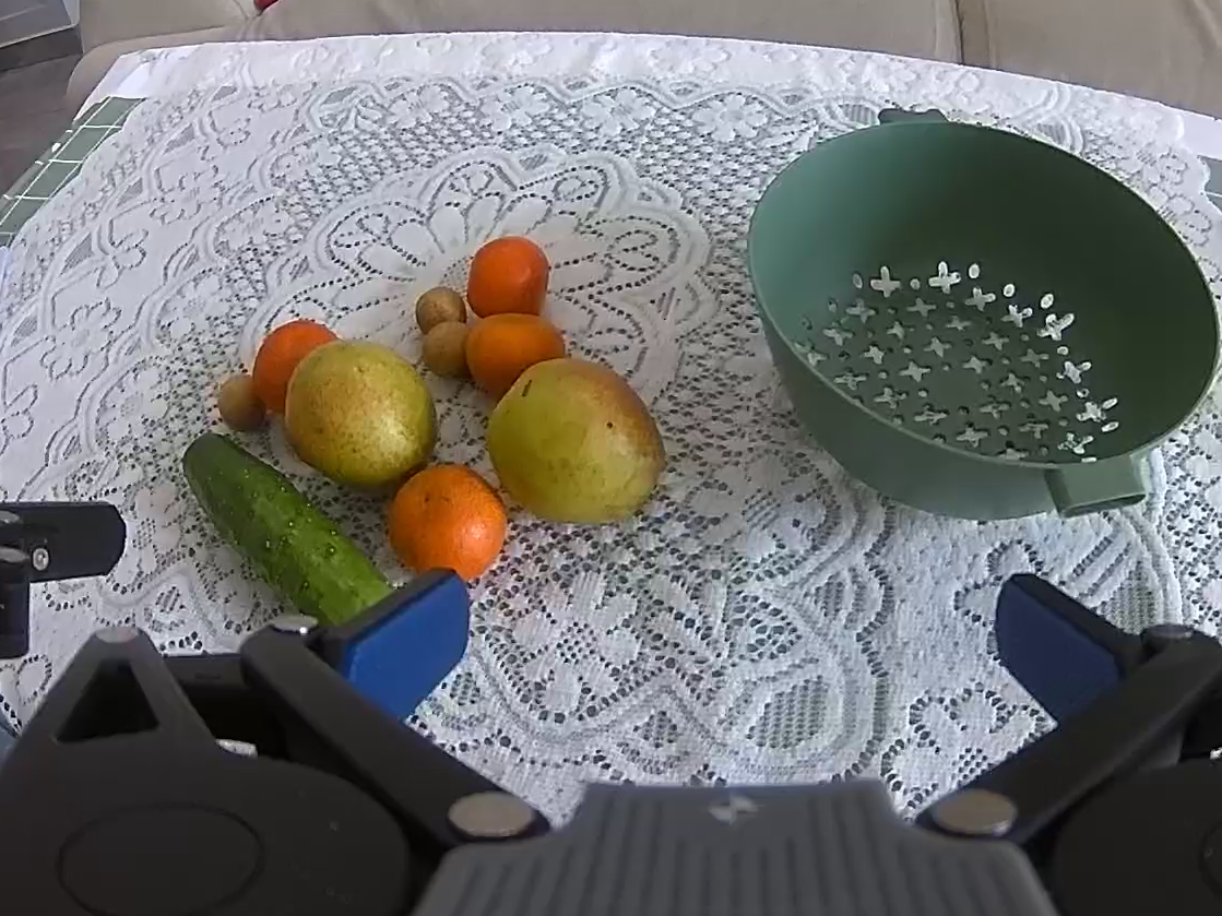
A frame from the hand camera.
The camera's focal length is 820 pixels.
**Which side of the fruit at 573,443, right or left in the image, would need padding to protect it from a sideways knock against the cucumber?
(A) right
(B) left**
(B)

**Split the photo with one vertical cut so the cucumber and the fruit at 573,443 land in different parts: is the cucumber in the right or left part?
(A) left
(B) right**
(A)

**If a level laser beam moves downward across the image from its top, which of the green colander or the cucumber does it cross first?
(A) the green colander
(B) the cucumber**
(A)

